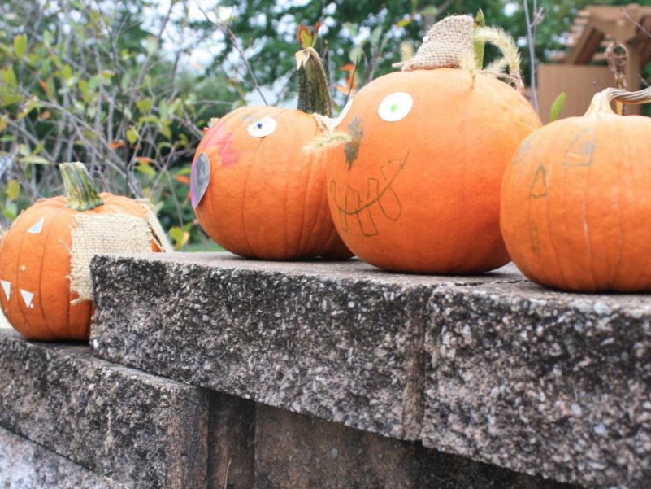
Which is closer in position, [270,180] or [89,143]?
[270,180]

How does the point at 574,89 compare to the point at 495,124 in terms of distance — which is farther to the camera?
the point at 574,89

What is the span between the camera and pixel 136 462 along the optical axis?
200 cm

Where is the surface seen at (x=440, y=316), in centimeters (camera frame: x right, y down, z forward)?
(22, 14, 137)

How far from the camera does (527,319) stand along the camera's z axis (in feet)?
4.09

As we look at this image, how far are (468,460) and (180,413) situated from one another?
82cm

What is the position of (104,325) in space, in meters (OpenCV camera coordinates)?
(-0.70, 0.26, 2.23)

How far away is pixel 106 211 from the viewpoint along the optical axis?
259 centimetres

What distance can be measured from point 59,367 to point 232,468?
0.72 metres

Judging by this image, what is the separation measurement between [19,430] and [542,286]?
1.91 metres

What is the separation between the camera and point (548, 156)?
1.38 metres

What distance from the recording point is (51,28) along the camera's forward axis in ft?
36.8

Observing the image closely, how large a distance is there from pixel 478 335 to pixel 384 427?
1.00 ft

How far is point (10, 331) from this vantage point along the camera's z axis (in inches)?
109

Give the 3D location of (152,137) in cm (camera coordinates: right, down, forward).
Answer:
(-124, -77, 506)

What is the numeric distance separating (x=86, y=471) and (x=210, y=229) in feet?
2.75

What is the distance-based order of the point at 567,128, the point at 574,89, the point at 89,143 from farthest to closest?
1. the point at 574,89
2. the point at 89,143
3. the point at 567,128

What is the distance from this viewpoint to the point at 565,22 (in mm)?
17596

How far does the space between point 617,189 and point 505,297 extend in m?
0.29

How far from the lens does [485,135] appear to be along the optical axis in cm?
164

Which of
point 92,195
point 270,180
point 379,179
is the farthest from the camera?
point 92,195

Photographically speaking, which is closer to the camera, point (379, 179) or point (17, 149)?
point (379, 179)

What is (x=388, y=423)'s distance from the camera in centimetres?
145
